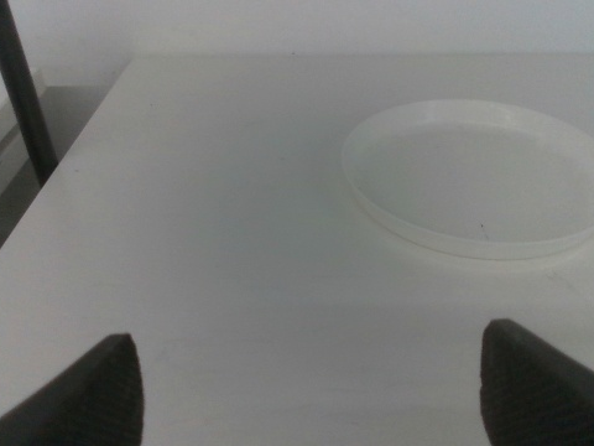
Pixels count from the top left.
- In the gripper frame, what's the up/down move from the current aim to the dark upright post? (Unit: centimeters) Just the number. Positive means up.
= 2.2
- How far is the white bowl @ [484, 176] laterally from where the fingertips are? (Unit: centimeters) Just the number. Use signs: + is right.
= 12.9
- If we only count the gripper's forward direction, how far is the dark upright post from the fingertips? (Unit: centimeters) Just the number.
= 29.6
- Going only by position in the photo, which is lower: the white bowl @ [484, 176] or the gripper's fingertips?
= the gripper's fingertips
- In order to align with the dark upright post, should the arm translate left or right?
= left
